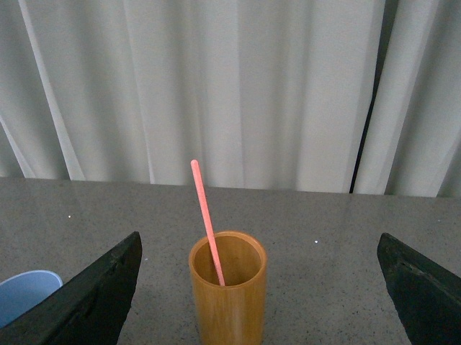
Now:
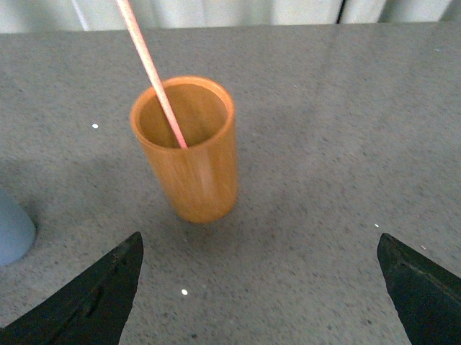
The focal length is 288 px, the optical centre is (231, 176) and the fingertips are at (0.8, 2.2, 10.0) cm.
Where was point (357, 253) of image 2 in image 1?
out of view
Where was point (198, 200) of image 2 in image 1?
[229, 336]
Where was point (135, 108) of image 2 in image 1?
[193, 250]
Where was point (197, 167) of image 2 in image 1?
[234, 305]
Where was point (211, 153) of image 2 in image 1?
[247, 293]
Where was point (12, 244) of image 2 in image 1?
out of view
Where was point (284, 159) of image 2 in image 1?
[307, 307]
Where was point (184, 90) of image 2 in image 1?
[228, 241]
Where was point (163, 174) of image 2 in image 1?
[205, 307]
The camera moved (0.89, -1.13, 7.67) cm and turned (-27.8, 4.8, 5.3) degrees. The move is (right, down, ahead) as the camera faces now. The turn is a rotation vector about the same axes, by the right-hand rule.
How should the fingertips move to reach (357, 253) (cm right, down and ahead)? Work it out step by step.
Same point in image 1: out of view, so can't triangulate
Depth ≈ 28.4 cm
Right of the camera ≈ 12.6 cm
Down from the camera ≈ 7.7 cm
Offset = (right, down, depth) - fingertips = (12.6, 7.7, 28.4) - (0.8, 2.2, 10.0) = (11.8, 5.5, 18.4) cm
Would closing now pinch that exact spot? no
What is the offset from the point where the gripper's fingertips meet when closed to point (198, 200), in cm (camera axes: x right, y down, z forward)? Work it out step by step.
Same point in image 1: (229, 336)
Lens distortion: small, but the parallax is too slight for a reliable depth
Depth ≈ 25.1 cm
Right of the camera = (x - centre x) · depth / focal length = (198 - 231) · 25.1 / 288 = -2.9 cm
Down from the camera = (y - centre y) · depth / focal length = (200 - 176) · 25.1 / 288 = 2.1 cm
Offset = (right, down, depth) - fingertips = (-2.9, 2.1, 25.1) - (0.8, 2.2, 10.0) = (-3.7, -0.1, 15.1) cm
Would closing now pinch that exact spot? no
